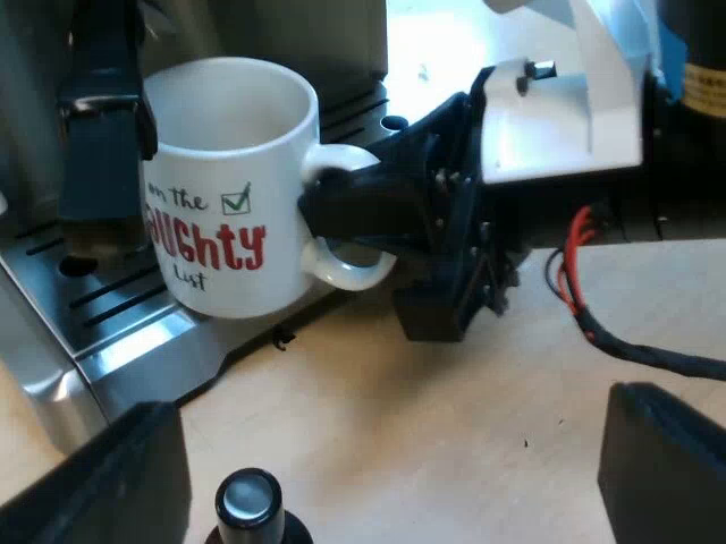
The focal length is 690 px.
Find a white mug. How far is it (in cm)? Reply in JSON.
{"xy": [235, 161], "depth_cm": 26.2}
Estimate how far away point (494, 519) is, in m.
0.33
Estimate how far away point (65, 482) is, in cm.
8.8
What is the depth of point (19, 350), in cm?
31.3
